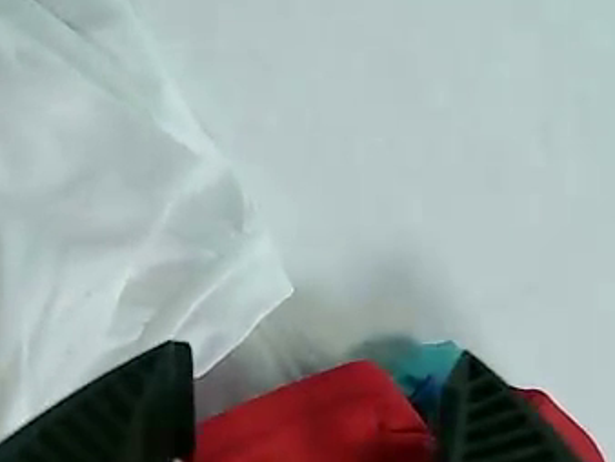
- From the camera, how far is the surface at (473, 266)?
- 34 cm
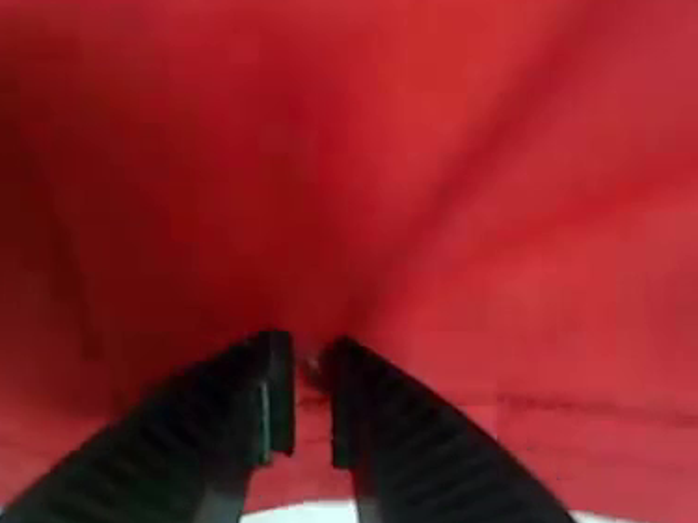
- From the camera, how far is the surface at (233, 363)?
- 13 cm
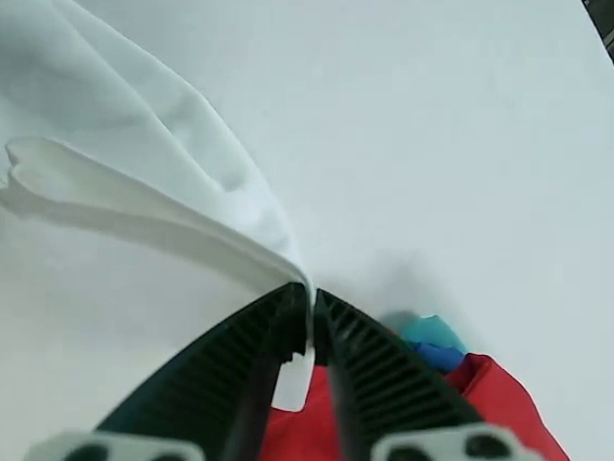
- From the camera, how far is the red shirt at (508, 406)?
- 22 cm
